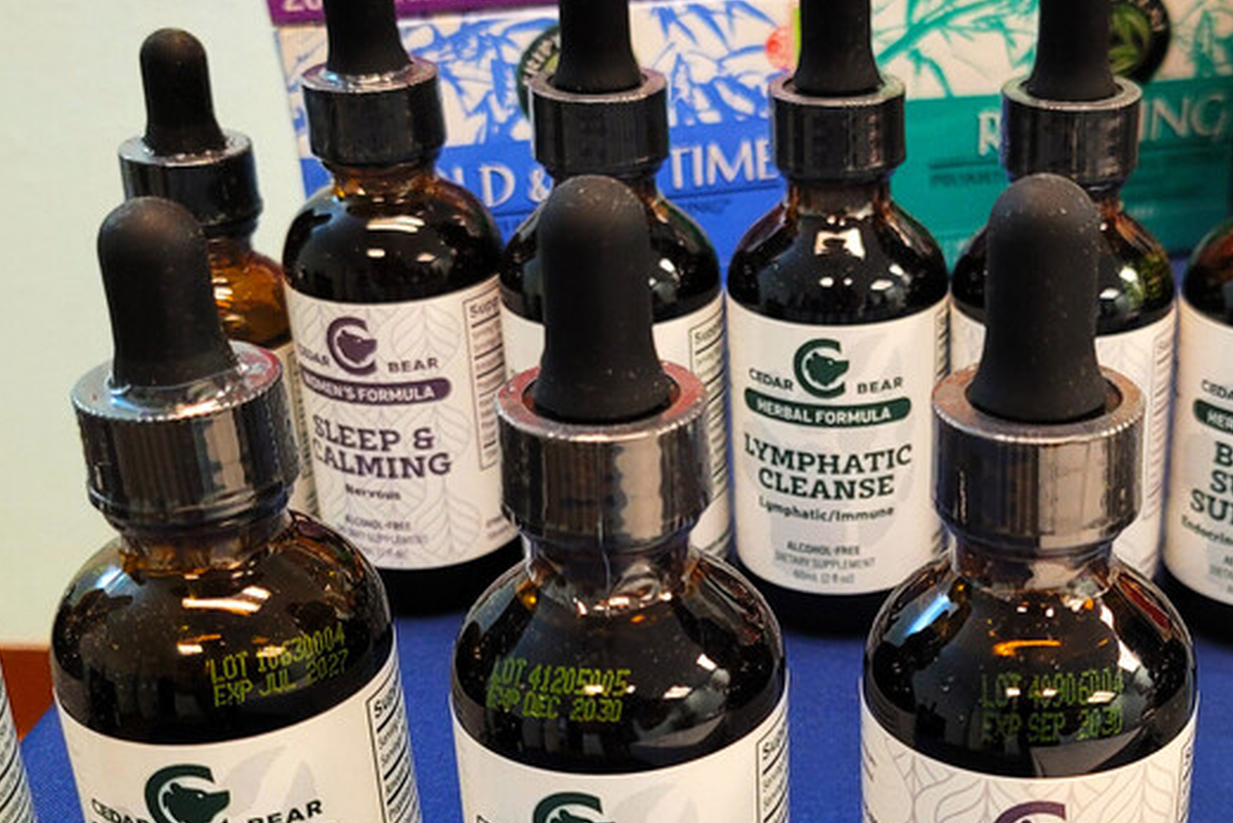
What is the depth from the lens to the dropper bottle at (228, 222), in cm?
35.3
